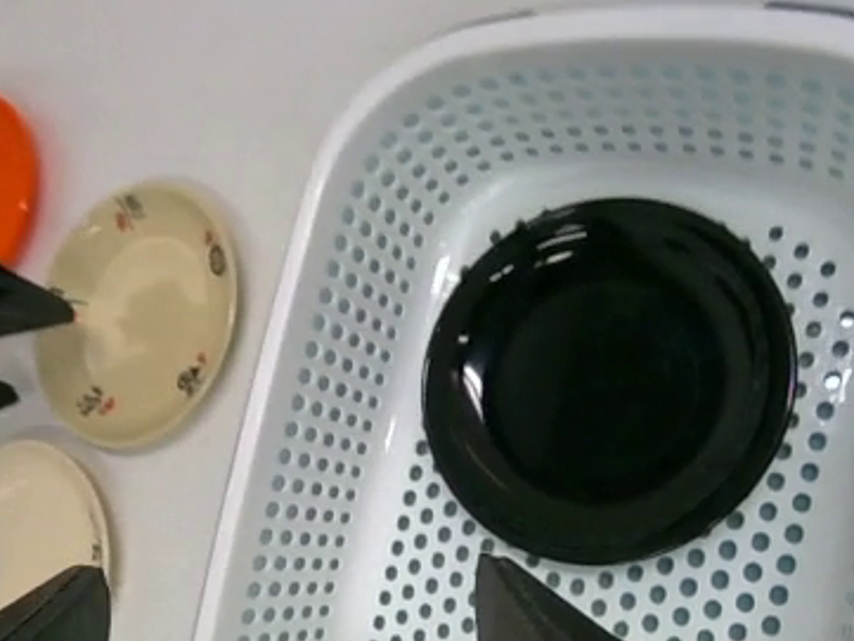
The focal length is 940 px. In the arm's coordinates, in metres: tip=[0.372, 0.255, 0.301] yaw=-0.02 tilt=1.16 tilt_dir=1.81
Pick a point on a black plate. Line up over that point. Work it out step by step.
Black plate: at (611, 365)
Going straight down, the gripper lands at: (661, 626)
Gap right in the image ≈ -0.006 m
Gap up in the image ≈ 0.105 m
Image right, in the arm's axes = (cos(yaw), sin(yaw)) = (cos(-0.02), sin(-0.02)) = (1.000, -0.020)
Image up, in the arm's axes = (-sin(yaw), cos(yaw)) = (0.020, 1.000)
Move = gap right × image right + gap up × image up = -0.006 × (1.000, -0.020) + 0.105 × (0.020, 1.000) = (-0.004, 0.105) m
Target = tip + move = (0.372, 0.255) + (-0.004, 0.105) = (0.368, 0.360) m
Distance to move = √((-0.004)² + 0.105²) = 0.105 m
Already lined up (within 0.02 m)? 0.105 ≥ 0.02, so no
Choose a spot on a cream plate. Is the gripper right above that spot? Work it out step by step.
Cream plate: at (147, 263)
Going straight down, the gripper lands at: (661, 626)
Gap right in the image ≈ -0.267 m
Gap up in the image ≈ 0.217 m
Image right, in the arm's axes = (cos(yaw), sin(yaw)) = (cos(-0.02), sin(-0.02)) = (1.000, -0.020)
Image up, in the arm's axes = (-sin(yaw), cos(yaw)) = (0.020, 1.000)
Move = gap right × image right + gap up × image up = -0.267 × (1.000, -0.020) + 0.217 × (0.020, 1.000) = (-0.263, 0.222) m
Target = tip + move = (0.372, 0.255) + (-0.263, 0.222) = (0.109, 0.477) m
Distance to move = √((-0.263)² + 0.222²) = 0.344 m
Lined up (within 0.02 m)? 0.344 ≥ 0.02, so no
